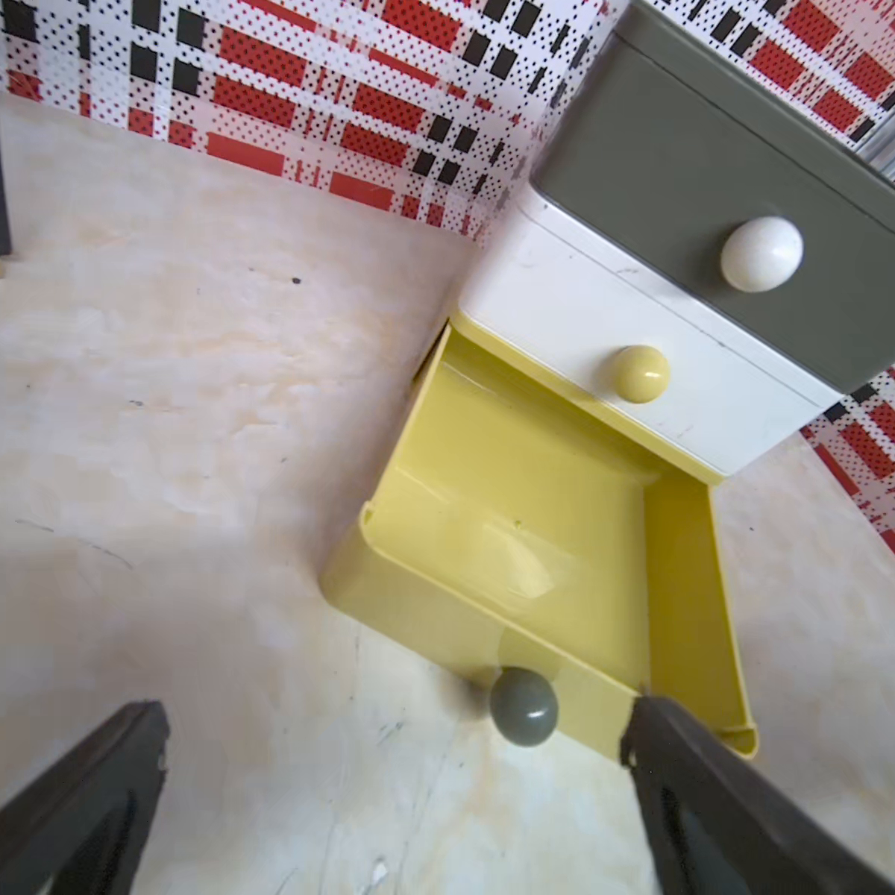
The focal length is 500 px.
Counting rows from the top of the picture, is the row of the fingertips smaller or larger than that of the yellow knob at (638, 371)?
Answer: larger
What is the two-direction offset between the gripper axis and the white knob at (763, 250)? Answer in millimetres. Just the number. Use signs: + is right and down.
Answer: (153, -60)
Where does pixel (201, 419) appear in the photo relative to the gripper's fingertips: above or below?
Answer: above
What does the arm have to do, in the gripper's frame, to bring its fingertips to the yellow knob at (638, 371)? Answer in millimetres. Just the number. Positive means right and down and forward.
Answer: (124, -2, 182)
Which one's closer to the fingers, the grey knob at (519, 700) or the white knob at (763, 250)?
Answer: grey knob
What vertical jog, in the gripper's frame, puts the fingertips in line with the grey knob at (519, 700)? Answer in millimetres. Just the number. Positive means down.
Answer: 95
